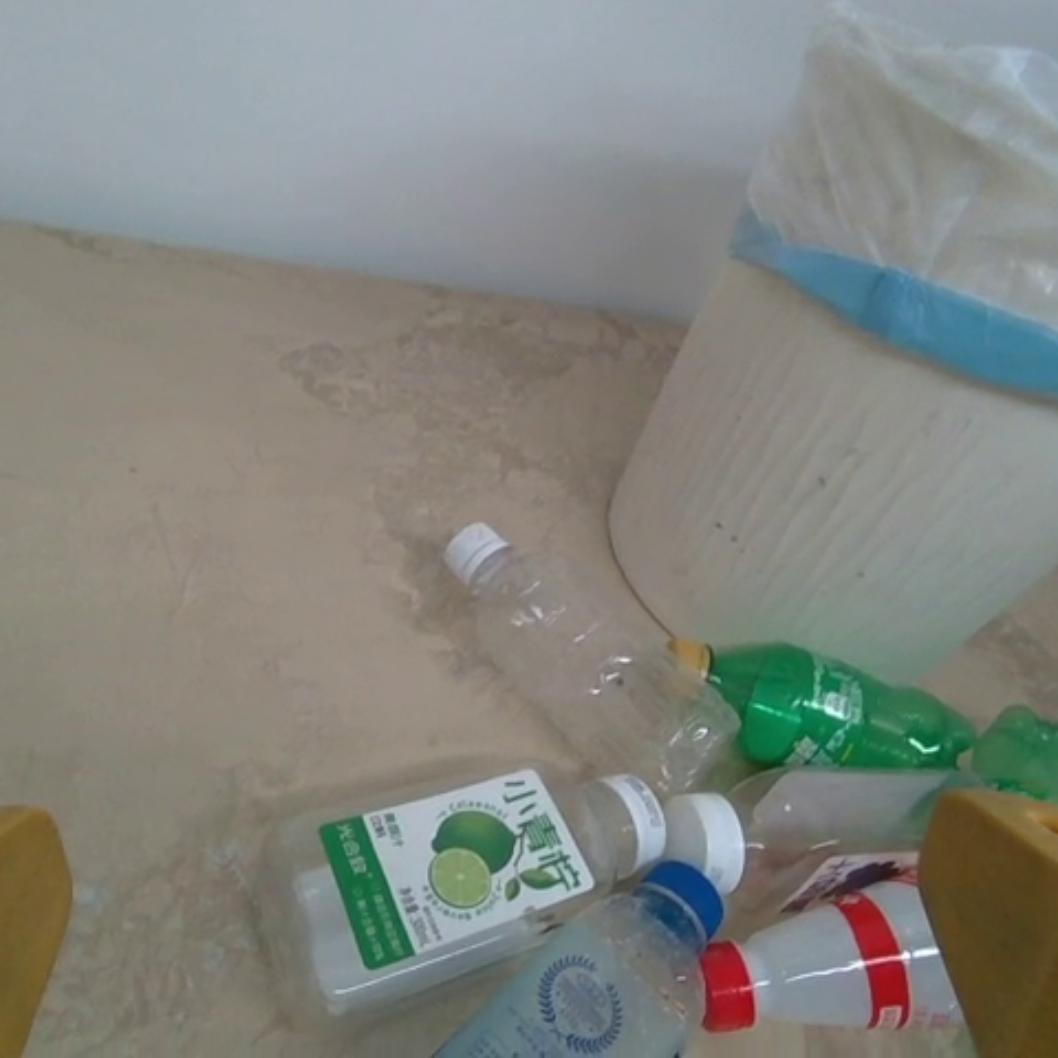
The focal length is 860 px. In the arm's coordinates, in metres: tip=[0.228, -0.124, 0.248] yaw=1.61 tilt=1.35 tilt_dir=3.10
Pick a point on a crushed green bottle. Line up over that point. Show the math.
Crushed green bottle: at (807, 706)
Spot straight below the gripper: below the image
Gap right in the image ≈ 0.225 m
Gap up in the image ≈ 0.210 m
Image right, in the arm's axes = (cos(yaw), sin(yaw)) = (cos(1.61), sin(1.61)) = (-0.039, 0.999)
Image up, in the arm's axes = (-sin(yaw), cos(yaw)) = (-0.999, -0.039)
Move = gap right · image right + gap up · image up = 0.225 · (-0.039, 0.999) + 0.210 · (-0.999, -0.039) = (-0.219, 0.217) m
Goal = tip + move = (0.228, -0.124) + (-0.219, 0.217) = (0.009, 0.093) m
Distance to move = √((-0.219)² + 0.217²) = 0.308 m
Already lined up (within 0.02 m)? 0.308 ≥ 0.02, so no
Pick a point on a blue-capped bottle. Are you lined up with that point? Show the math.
Blue-capped bottle: at (611, 986)
Spot straight below the gripper: below the image
Gap right in the image ≈ 0.106 m
Gap up in the image ≈ 0.068 m
Image right, in the arm's axes = (cos(yaw), sin(yaw)) = (cos(1.61), sin(1.61)) = (-0.039, 0.999)
Image up, in the arm's axes = (-sin(yaw), cos(yaw)) = (-0.999, -0.039)
Move = gap right · image right + gap up · image up = 0.106 · (-0.039, 0.999) + 0.068 · (-0.999, -0.039) = (-0.072, 0.103) m
Goal = tip + move = (0.228, -0.124) + (-0.072, 0.103) = (0.156, -0.021) m
Distance to move = √((-0.072)² + 0.103²) = 0.126 m
Lined up (within 0.02 m)? 0.126 ≥ 0.02, so no
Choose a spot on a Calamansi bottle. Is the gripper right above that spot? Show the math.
Calamansi bottle: at (402, 891)
Spot straight below the gripper: below the image
Gap right in the image ≈ 0.038 m
Gap up in the image ≈ 0.096 m
Image right, in the arm's axes = (cos(yaw), sin(yaw)) = (cos(1.61), sin(1.61)) = (-0.039, 0.999)
Image up, in the arm's axes = (-sin(yaw), cos(yaw)) = (-0.999, -0.039)
Move = gap right · image right + gap up · image up = 0.038 · (-0.039, 0.999) + 0.096 · (-0.999, -0.039) = (-0.097, 0.034) m
Goal = tip + move = (0.228, -0.124) + (-0.097, 0.034) = (0.131, -0.090) m
Distance to move = √((-0.097)² + 0.034²) = 0.103 m
Lined up (within 0.02 m)? 0.103 ≥ 0.02, so no
